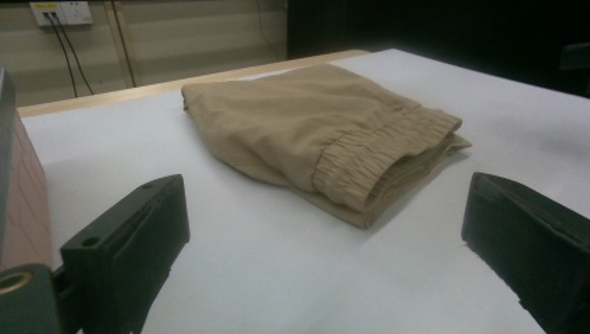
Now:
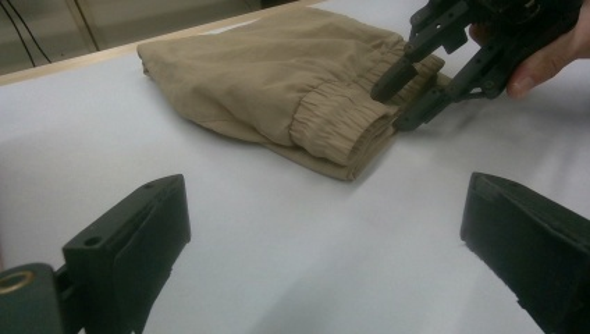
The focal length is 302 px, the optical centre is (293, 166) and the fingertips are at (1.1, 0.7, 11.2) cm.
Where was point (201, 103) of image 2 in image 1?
[235, 145]
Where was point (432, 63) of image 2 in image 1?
[448, 121]
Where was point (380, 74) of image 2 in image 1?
[402, 128]
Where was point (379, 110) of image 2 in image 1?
[395, 154]
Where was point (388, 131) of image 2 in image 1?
[405, 184]
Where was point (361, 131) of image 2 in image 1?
[376, 180]
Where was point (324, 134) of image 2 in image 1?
[343, 183]
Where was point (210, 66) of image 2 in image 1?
[246, 110]
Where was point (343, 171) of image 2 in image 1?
[359, 218]
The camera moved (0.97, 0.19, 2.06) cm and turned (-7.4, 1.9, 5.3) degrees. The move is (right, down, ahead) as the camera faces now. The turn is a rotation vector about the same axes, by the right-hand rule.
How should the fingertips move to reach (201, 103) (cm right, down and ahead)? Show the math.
Same point in image 1: (235, 145)
Lens distortion: small
With the camera's turn undone = (235, 145) rotated by (7.4, -1.9, -5.3) degrees = (220, 111)
Parallax in x = 220 - 201 = 19 px
Pixels from centre = 220 - 293 = -73 px
Depth = (focal length × move right - pixels from centre × move ahead) / parallax = (302 × 0.97 - (-73) × 2.06) / 19 = (292.94 - (-150.38)) / 19 = 443.32 / 19 = 23.3 cm
Right of the camera = (x - centre x) × depth / focal length = (201 - 293) × 23.3 / 302 = -7.1 cm
Down from the camera = (y - centre y) × depth / focal length = (103 - 166) × 23.3 / 302 = -4.9 cm
Offset = (right, down, depth) - fingertips = (-7.1, -4.9, 23.3) - (1.1, 0.7, 11.2) = (-8.2, -5.6, 12.1) cm
Between the fingers? no
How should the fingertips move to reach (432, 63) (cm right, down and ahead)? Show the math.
Same point in image 1: (448, 121)
Lens distortion: small
With the camera's turn undone = (448, 121) rotated by (7.4, -1.9, -5.3) degrees = (433, 67)
Parallax in y = 67 - 63 = 4 px, too small to triangulate
Depth by eye ≈ 26.1 cm
Right of the camera = (x - centre x) × depth / focal length = (432 - 293) × 26.1 / 302 = 12.0 cm
Down from the camera = (y - centre y) × depth / focal length = (63 - 166) × 26.1 / 302 = -8.9 cm
Offset = (right, down, depth) - fingertips = (12.0, -8.9, 26.1) - (1.1, 0.7, 11.2) = (10.9, -9.6, 14.9) cm
Between the fingers? no
